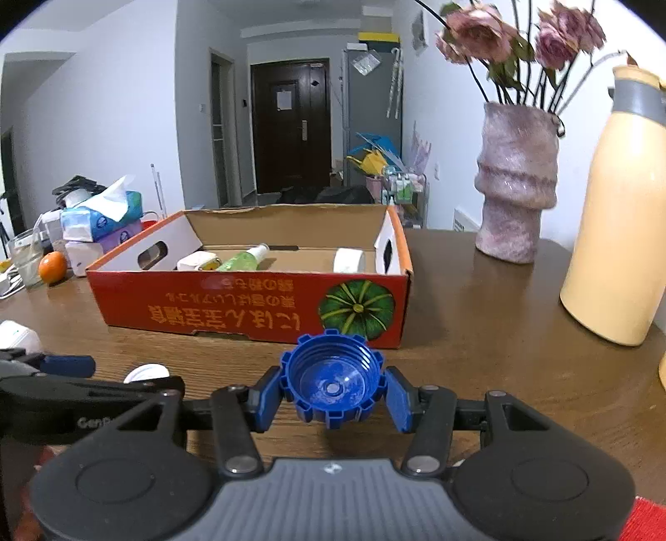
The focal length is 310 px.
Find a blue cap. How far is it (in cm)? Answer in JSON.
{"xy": [334, 380], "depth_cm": 14.6}
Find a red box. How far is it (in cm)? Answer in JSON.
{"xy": [285, 301], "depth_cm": 23.8}
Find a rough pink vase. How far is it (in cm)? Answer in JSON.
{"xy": [516, 179], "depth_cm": 34.8}
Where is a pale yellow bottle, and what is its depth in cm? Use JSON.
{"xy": [595, 286], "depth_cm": 24.7}
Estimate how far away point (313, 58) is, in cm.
340.9
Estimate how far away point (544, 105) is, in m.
0.29
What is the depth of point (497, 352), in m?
0.25
